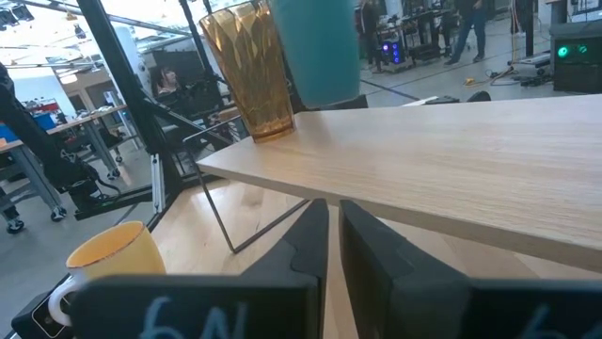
- Which object has the greater depth, the surface at (343, 75) or the surface at (225, 71)?
- the surface at (225, 71)
- What's the distance between the surface at (375, 283) and the surface at (343, 75)?
- 283 mm
- For my depth test, please say which of the surface at (375, 283) and the surface at (51, 70) is the farther object.
- the surface at (51, 70)
- Range to the surface at (81, 133)?
- 2566 mm
